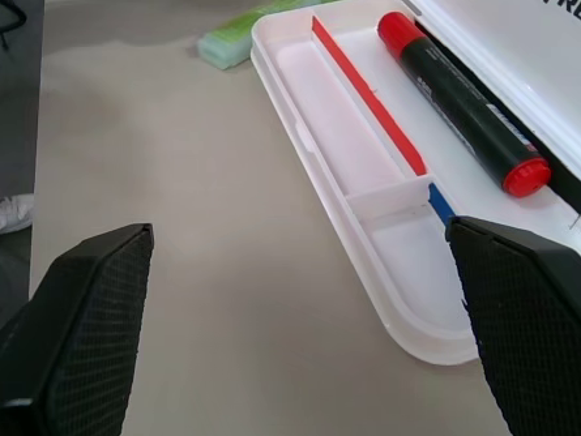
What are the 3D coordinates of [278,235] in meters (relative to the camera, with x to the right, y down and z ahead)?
(-0.005, 0.007, 0.202)

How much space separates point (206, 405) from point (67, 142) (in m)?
0.152

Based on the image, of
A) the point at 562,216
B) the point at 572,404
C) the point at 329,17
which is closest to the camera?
the point at 572,404

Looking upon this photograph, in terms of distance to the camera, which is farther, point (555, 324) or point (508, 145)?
point (508, 145)

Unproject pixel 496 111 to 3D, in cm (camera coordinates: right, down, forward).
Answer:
(8.4, -4.4, 21.2)

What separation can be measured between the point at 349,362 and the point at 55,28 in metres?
0.285

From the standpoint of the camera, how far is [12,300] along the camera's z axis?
36.2cm

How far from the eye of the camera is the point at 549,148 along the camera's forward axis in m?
0.199

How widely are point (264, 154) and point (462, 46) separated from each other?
0.107 meters

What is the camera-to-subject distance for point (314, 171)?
215 millimetres

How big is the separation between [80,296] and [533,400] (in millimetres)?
64

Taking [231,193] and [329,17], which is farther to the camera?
[329,17]

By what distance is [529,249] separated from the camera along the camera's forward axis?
78 millimetres

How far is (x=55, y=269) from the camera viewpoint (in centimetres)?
7.2

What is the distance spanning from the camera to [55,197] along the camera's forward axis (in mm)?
220

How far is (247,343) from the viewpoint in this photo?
172 mm

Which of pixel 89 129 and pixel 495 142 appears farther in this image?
pixel 89 129

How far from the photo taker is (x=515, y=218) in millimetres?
199

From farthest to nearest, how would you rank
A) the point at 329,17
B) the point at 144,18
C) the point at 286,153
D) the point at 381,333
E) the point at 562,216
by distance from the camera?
the point at 144,18, the point at 329,17, the point at 286,153, the point at 562,216, the point at 381,333

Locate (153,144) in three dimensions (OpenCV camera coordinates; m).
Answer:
(-0.065, -0.035, 0.240)

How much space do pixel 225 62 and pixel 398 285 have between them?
6.30 inches

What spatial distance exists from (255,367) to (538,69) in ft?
0.518

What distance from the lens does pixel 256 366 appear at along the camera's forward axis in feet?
0.549
